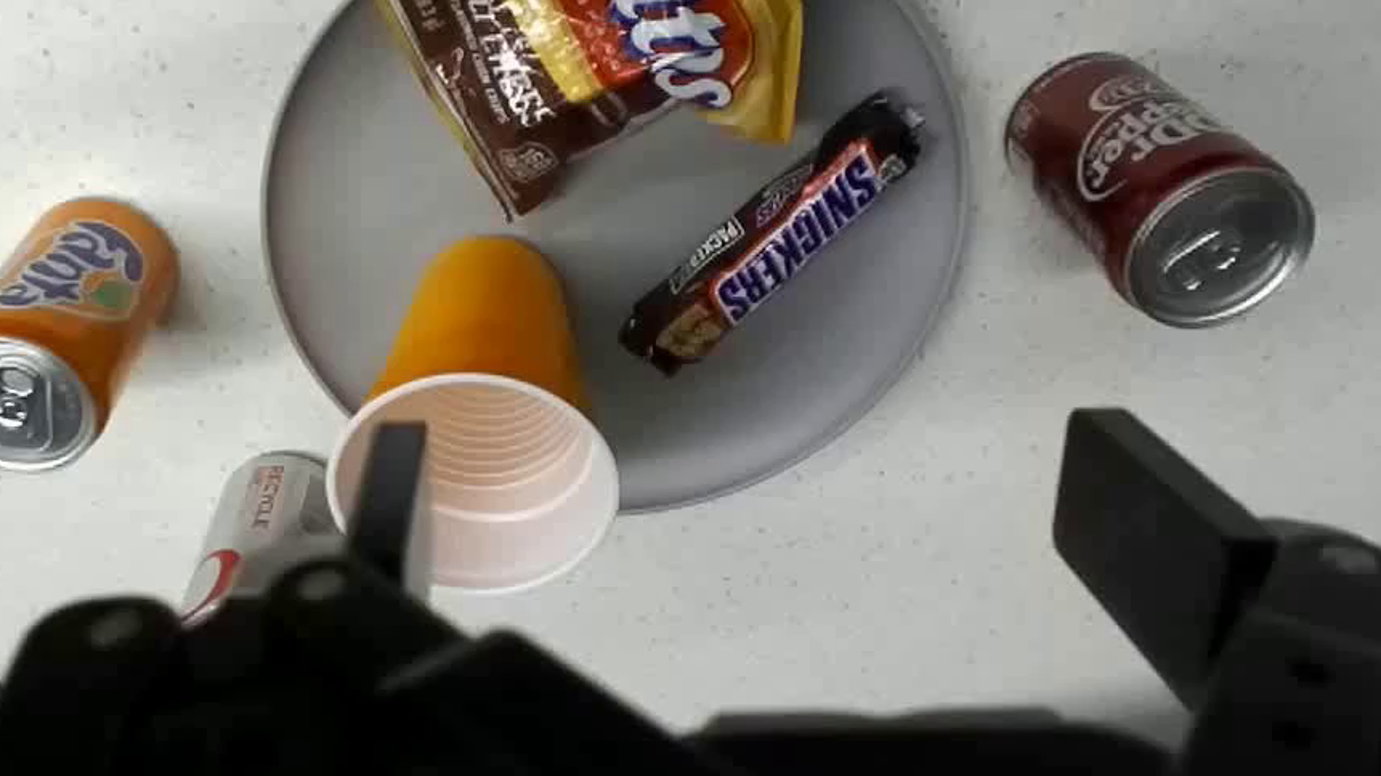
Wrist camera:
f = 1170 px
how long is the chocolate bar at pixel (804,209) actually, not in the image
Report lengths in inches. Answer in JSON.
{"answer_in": 5}
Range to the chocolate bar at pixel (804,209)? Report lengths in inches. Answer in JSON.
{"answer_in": 16}
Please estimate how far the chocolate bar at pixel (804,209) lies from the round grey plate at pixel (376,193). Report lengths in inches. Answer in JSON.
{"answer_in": 6}
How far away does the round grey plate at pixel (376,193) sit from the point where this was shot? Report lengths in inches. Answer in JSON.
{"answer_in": 18}
